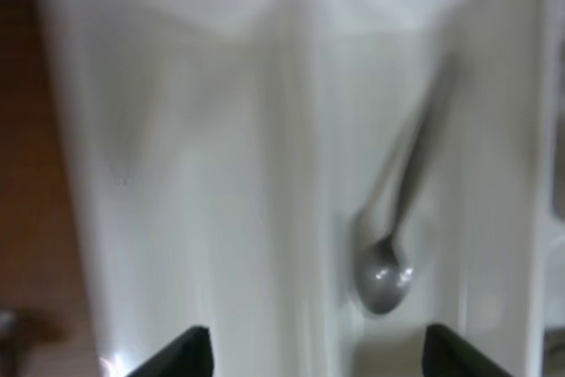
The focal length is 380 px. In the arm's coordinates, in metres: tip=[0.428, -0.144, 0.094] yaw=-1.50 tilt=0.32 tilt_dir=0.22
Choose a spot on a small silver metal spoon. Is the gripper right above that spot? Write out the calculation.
Small silver metal spoon: at (384, 263)
Going straight down, the gripper lands at: (329, 250)
Gap right in the picture: about 0.029 m
Gap up in the picture: about -0.006 m
Picture right, in the arm's axes = (cos(yaw), sin(yaw)) = (cos(-1.50), sin(-1.50)) = (0.071, -0.997)
Picture up, in the arm's axes = (-sin(yaw), cos(yaw)) = (0.997, 0.071)
Move = gap right * picture right + gap up * picture up = 0.029 * (0.071, -0.997) + (-0.006) * (0.997, 0.071) = (-0.004, -0.029) m
Goal = tip + move = (0.428, -0.144) + (-0.004, -0.029) = (0.424, -0.173) m
Length of the move = sqrt((-0.004)^2 + (-0.029)^2) = 0.029 m
Lined up (within 0.02 m)? 0.029 >= 0.02, so no
